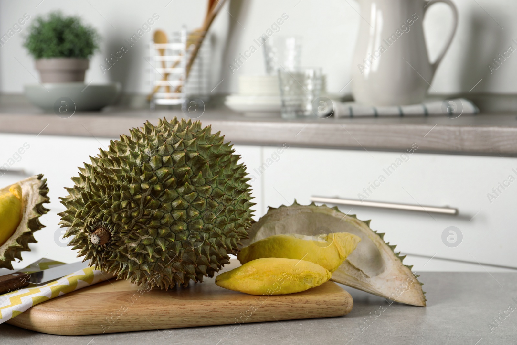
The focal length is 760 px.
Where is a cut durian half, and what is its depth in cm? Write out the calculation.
Position in the image: (361, 261)
Edges: (270, 208), (425, 297)
Size in pixels = √((425 − 270)² + (297 − 208)²) = 179 px
Physical size ≈ 19.6 cm
Distance = focal length × physical size / size in pixels = 760 × 19.6 / 179 = 83.2 cm
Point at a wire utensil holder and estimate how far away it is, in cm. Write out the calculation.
Position in the image: (178, 70)
Edges: (171, 104), (185, 27)
Size in pixels = √((185 − 171)² + (104 − 27)²) = 78 px
Physical size ≈ 16.9 cm
Distance = focal length × physical size / size in pixels = 760 × 16.9 / 78 = 164.7 cm
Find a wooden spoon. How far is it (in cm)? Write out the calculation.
Position in the image: (161, 41)
Edges: (159, 29), (165, 91)
Size in pixels = √((165 − 159)² + (91 − 29)²) = 62 px
Physical size ≈ 13.5 cm
Distance = focal length × physical size / size in pixels = 760 × 13.5 / 62 = 165.5 cm
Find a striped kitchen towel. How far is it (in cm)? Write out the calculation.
Position in the image: (407, 111)
Edges: (334, 111), (478, 108)
Size in pixels = √((478 − 334)² + (111 − 108)²) = 144 px
Physical size ≈ 24.6 cm
Distance = focal length × physical size / size in pixels = 760 × 24.6 / 144 = 129.8 cm
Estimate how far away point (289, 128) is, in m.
1.236
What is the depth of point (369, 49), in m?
1.349
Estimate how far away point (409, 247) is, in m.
1.190
